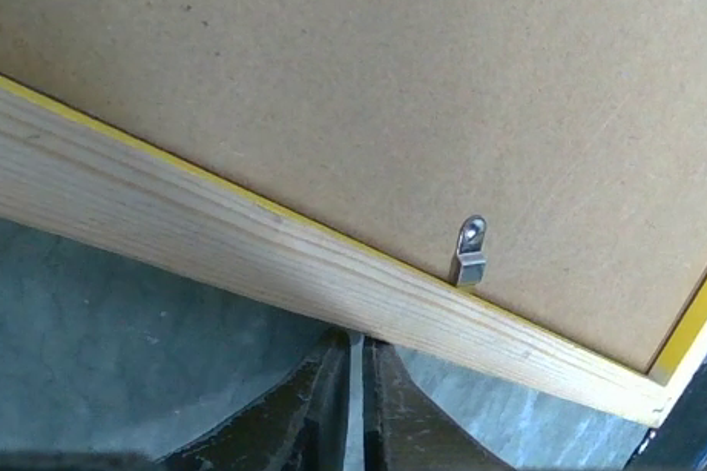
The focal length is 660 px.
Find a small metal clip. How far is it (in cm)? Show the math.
Location: (471, 260)
Edge pixels: (466, 287), (476, 215)
Apparent span = sqrt((476 - 466)**2 + (287 - 215)**2) = 73 px
Real span ~ 1.9 cm
Distance from the camera = focal length * real span / apparent span = 660 * 1.9 / 73 = 17.2 cm
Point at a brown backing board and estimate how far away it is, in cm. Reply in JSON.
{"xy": [422, 57], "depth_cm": 13.0}
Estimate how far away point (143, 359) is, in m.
0.125
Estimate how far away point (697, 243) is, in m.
0.215
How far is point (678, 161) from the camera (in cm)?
19.0
